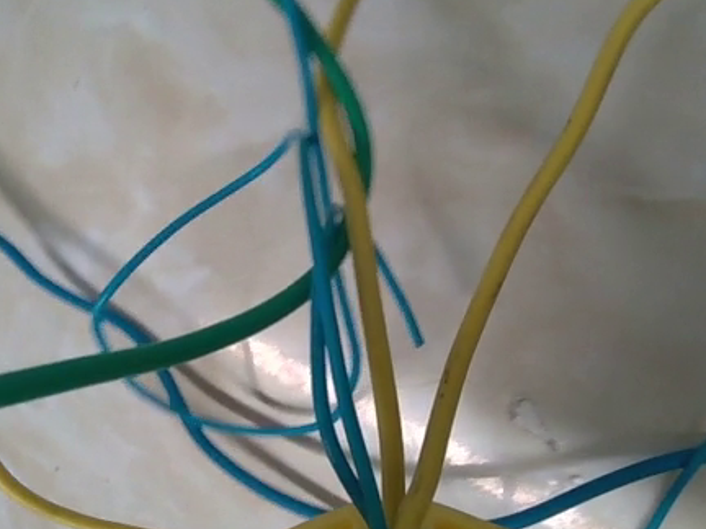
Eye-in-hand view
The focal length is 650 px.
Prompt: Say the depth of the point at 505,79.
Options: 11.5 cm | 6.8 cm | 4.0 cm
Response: 11.5 cm

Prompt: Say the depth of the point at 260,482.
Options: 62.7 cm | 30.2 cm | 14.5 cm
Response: 14.5 cm

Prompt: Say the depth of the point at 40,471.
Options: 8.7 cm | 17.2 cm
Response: 17.2 cm

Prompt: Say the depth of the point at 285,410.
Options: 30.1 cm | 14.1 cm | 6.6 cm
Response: 14.1 cm

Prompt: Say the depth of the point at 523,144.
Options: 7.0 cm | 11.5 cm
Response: 11.5 cm

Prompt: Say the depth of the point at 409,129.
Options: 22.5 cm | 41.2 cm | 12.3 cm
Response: 12.3 cm

